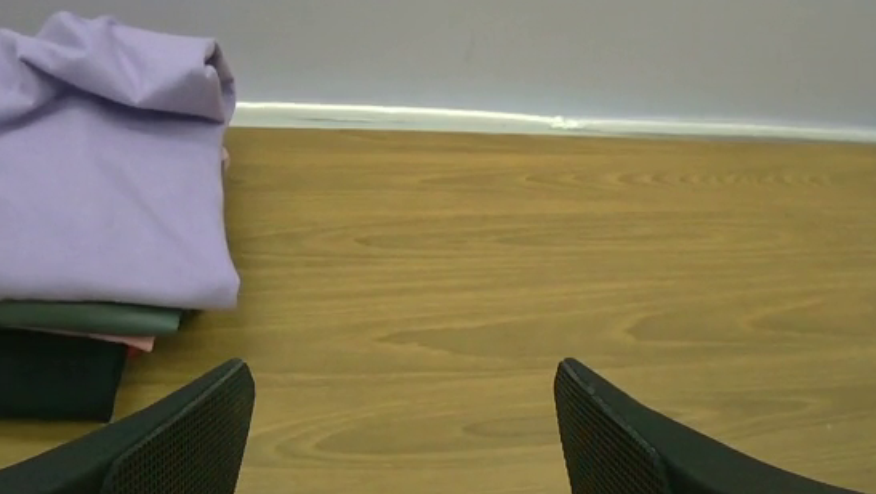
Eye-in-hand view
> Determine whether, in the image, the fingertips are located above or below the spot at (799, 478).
above
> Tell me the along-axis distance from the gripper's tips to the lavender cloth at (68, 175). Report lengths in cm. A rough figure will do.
20
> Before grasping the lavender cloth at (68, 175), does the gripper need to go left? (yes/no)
yes
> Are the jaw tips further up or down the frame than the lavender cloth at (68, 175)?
down
